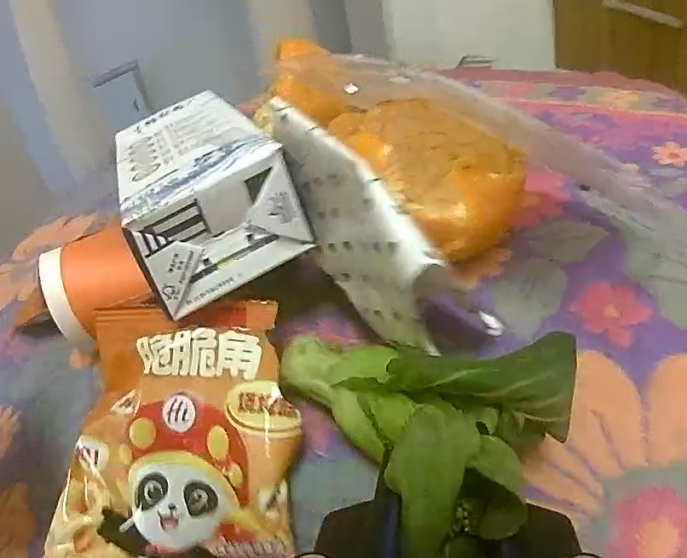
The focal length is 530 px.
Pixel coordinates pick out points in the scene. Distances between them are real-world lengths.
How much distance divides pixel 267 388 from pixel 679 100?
1.069 feet

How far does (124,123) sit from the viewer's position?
1967mm

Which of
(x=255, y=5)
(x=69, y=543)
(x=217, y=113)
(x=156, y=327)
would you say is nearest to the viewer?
(x=69, y=543)

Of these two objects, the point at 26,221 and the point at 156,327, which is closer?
the point at 156,327

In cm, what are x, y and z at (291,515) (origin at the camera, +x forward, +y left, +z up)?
(14.4, 1.7, -6.9)

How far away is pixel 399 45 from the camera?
2.238 ft

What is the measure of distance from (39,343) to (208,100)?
0.526 ft

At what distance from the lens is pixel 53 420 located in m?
0.209

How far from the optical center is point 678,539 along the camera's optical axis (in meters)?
0.102

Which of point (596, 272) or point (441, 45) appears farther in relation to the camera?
point (441, 45)

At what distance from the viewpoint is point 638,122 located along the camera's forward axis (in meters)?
0.276

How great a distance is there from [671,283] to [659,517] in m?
0.098

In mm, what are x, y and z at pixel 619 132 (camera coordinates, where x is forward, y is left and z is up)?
(270, -156, 91)

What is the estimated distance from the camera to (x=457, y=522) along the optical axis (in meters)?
0.092

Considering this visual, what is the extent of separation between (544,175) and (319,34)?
86.3cm

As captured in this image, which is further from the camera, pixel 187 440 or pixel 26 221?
pixel 26 221

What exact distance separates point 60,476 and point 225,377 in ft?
0.320

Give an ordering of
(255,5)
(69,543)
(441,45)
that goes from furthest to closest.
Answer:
(255,5)
(441,45)
(69,543)

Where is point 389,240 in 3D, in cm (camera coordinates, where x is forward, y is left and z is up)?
(14.3, -1.2, 1.0)

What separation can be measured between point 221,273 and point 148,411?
1.94 inches

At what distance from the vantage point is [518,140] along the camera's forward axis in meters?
0.141

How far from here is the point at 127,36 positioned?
1804 millimetres

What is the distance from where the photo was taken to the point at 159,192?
0.494 ft
